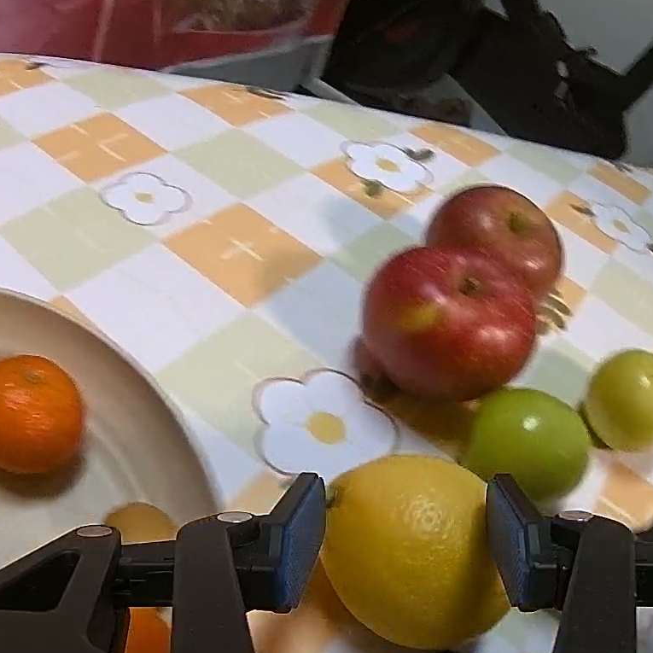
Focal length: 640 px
**Where, right or left, would the dark red apple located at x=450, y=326 be in a left-right mirrored copy of the picture? Return JSON.**
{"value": "left"}

**Would the lens need a shorter focus distance for the dark red apple than for the lemon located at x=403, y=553? Return JSON.**
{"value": "no"}

**If the camera's view of one object were obstructed by the other after lining them up, which would be getting obstructed, the dark red apple or the lemon? Return JSON.**
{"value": "the dark red apple"}

